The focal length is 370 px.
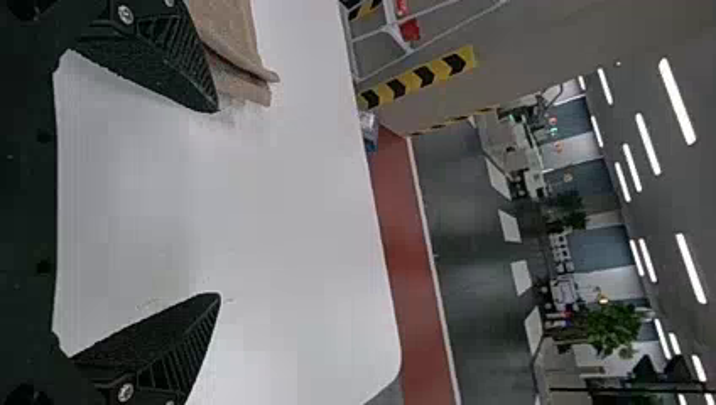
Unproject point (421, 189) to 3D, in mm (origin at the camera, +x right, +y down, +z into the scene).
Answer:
(508, -97, 3227)

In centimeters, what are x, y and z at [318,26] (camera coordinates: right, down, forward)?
(-6.3, -24.6, 51.3)

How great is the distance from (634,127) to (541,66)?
698.2 centimetres

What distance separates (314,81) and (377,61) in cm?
202.8

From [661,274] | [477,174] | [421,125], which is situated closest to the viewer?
[421,125]

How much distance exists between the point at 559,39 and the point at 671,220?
22.495 ft

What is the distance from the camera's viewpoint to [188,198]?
10.71 inches

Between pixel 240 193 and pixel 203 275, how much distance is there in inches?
3.15

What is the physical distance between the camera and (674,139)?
557.2 cm

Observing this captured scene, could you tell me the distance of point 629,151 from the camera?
8295 millimetres

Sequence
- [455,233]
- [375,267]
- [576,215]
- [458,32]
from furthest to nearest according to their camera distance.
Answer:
[576,215], [455,233], [458,32], [375,267]

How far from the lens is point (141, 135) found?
0.251 m

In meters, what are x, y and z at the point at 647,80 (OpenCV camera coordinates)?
(4.693, -1.997, 5.997)

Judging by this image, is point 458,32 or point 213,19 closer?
point 213,19

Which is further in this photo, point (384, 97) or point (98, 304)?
point (384, 97)

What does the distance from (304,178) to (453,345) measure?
2.939 meters

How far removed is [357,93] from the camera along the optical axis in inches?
94.51

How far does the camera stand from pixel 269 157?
360mm

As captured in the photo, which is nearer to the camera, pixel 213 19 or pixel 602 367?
pixel 213 19

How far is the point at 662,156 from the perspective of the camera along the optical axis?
6.358 metres

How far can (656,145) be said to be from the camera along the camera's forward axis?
655.1 cm

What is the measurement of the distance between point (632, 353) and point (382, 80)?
25.750 ft

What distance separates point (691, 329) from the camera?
295.22 inches
